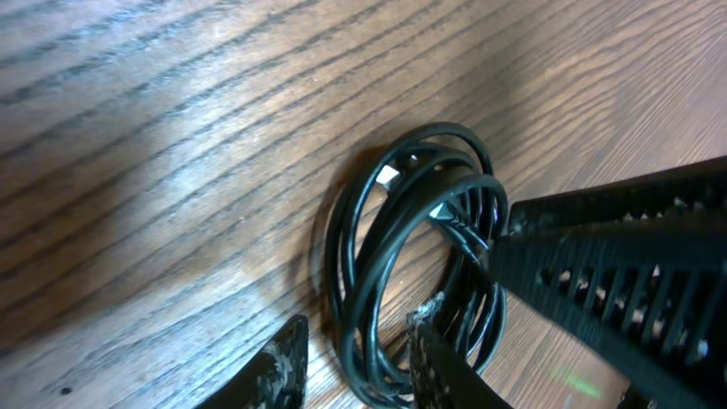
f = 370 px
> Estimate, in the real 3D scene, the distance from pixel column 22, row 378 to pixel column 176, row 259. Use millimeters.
42 mm
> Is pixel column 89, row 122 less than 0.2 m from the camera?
Yes
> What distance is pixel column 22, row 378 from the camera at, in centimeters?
8.7 cm
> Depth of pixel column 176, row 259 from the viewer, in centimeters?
10.3 cm
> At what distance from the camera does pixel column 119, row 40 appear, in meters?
0.087 m
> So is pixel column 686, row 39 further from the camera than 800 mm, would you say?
No
